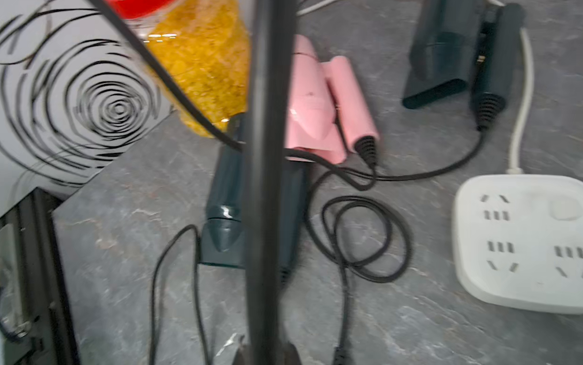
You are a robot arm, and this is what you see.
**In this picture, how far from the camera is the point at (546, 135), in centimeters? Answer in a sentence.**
In camera coordinates, the point at (546, 135) has a depth of 32.1 cm.

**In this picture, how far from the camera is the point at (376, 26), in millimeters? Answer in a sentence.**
Relative to the camera, the point at (376, 26) sits at a depth of 449 mm.

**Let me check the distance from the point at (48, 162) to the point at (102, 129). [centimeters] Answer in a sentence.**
A straight line from the point at (48, 162) to the point at (102, 129) would be 9.9 cm long.

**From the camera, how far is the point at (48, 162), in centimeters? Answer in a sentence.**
The range from the camera to the point at (48, 162) is 48.8 cm.

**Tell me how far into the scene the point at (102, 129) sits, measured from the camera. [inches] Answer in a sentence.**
The depth of the point at (102, 129) is 20.0 in.

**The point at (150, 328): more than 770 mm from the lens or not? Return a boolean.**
false

